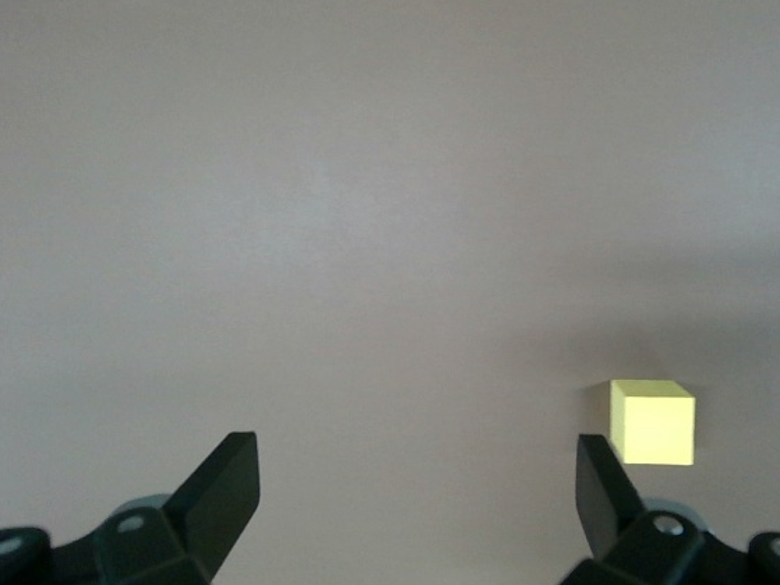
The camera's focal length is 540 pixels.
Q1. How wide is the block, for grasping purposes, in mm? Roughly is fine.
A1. 76 mm, roughly.

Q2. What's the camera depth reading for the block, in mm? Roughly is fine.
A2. That's 487 mm.

